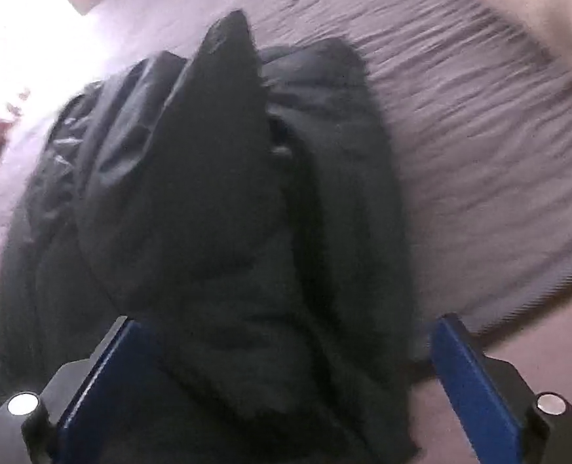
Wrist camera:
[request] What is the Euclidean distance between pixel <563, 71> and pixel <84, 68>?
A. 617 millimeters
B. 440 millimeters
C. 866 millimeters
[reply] C
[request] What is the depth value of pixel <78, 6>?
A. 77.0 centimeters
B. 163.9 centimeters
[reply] B
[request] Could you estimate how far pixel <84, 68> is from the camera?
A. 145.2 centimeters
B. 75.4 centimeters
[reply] B
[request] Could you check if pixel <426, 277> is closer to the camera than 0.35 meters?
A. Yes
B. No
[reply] A
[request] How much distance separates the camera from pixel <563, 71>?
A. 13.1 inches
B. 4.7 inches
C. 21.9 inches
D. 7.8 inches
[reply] D
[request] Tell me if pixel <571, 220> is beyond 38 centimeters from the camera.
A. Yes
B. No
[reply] B
